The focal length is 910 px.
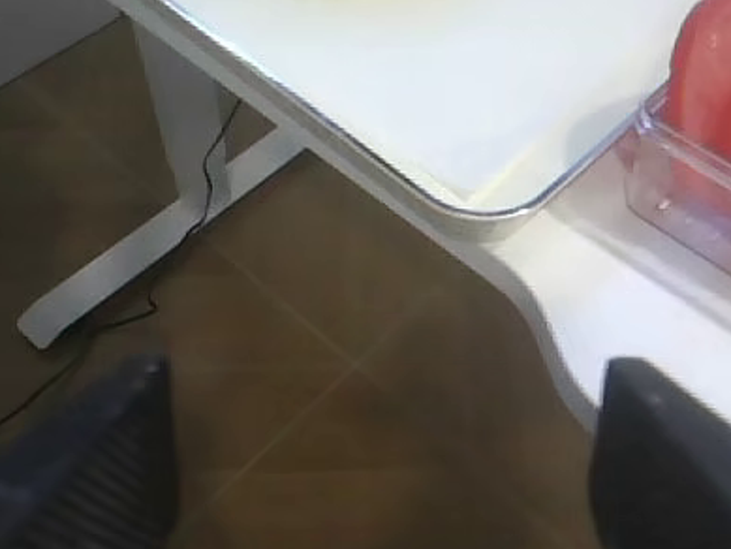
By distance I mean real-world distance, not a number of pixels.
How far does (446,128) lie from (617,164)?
0.224 feet

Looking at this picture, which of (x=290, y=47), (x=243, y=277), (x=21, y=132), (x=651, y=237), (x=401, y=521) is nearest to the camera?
(x=651, y=237)

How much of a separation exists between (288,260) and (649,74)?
0.934 m

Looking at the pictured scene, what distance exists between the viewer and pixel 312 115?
341 mm

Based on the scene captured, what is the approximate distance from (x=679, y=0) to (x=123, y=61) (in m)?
1.266

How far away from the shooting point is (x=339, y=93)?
37.4 centimetres

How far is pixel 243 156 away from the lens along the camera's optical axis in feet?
4.288

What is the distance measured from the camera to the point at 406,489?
1101mm

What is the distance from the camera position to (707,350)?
0.311 metres

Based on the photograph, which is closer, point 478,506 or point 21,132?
point 478,506

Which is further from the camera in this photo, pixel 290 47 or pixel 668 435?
pixel 290 47

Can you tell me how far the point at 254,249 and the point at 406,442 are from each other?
357mm

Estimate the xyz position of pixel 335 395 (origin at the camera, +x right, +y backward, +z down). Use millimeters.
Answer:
(-38, -1172, 153)

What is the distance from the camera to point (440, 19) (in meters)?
0.400

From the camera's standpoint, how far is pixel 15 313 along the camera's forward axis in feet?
4.121

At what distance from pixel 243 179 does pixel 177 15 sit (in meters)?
0.937

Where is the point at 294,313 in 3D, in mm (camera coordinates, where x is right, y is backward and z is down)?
(-96, -1240, 52)

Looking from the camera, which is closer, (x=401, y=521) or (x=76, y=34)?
(x=401, y=521)

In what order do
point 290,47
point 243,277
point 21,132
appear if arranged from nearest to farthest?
point 290,47, point 243,277, point 21,132

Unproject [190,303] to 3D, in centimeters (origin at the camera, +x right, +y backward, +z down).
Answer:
(-23.6, -124.8, 3.9)

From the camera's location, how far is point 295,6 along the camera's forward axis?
404 millimetres

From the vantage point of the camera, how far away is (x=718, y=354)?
1.016ft

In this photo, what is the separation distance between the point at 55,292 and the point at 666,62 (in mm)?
1019
